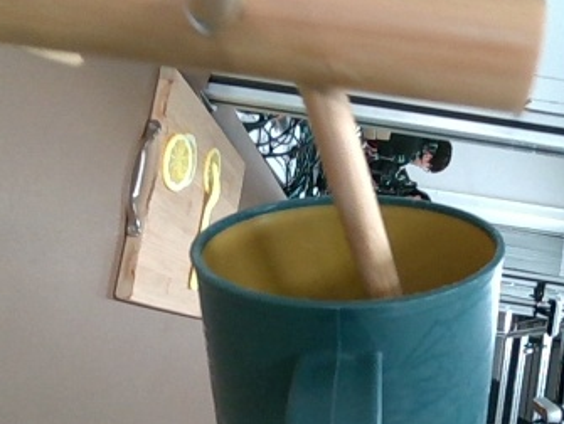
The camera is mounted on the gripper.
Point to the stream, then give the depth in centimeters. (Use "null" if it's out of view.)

null

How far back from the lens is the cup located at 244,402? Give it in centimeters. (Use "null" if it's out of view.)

roughly 15.6 cm

